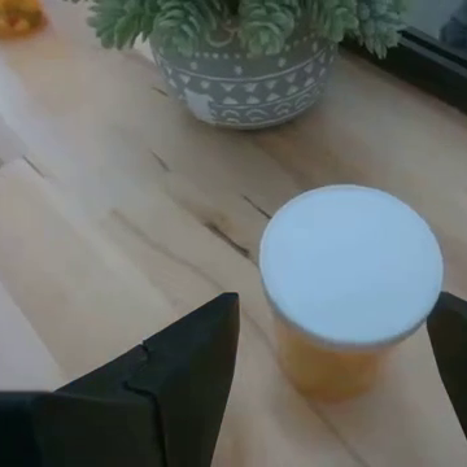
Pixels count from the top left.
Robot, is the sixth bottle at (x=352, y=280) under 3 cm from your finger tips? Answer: Yes
